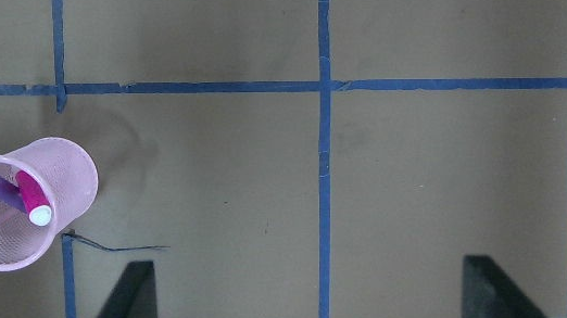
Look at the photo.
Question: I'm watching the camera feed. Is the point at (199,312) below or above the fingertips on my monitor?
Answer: The point at (199,312) appears below the fingertips in the picture.

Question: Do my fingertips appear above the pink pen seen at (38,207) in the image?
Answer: No.

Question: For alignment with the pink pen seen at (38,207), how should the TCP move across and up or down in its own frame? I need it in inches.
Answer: The gripper should go 7.3 inches left and 2.2 inches down.

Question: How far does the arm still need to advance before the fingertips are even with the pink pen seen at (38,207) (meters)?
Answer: That'd be 0.213 meters.

